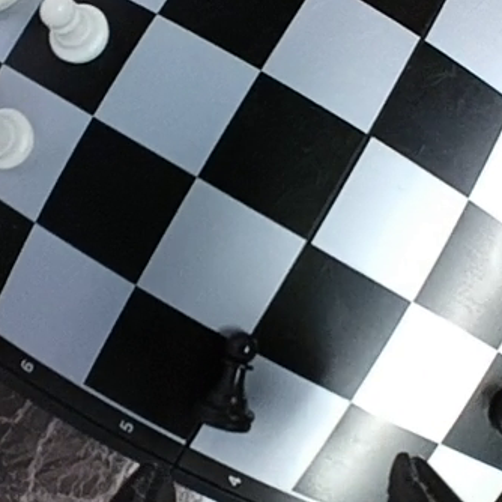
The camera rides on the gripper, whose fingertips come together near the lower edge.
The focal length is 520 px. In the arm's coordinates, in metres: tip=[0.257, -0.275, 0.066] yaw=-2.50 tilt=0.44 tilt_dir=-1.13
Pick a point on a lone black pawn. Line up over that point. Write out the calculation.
Lone black pawn: pixel (232, 384)
Spot straight below the gripper: (269, 417)
Error right in the picture ≈ -0.010 m
Error up in the picture ≈ 0.014 m
Picture right, in the arm's axes = (cos(yaw), sin(yaw)) = (cos(-2.50), sin(-2.50)) = (-0.801, -0.598)
Picture up, in the arm's axes = (-sin(yaw), cos(yaw)) = (0.598, -0.801)
Move = error right × picture right + error up × picture up = -0.010 × (-0.801, -0.598) + 0.014 × (0.598, -0.801) = (0.016, -0.005) m
Target = tip + move = (0.257, -0.275) + (0.016, -0.005) = (0.273, -0.280) m
Distance to move = √(0.016² + (-0.005)²) = 0.017 m
Lined up before moving (within 0.02 m)? 0.017 < 0.02, so yes
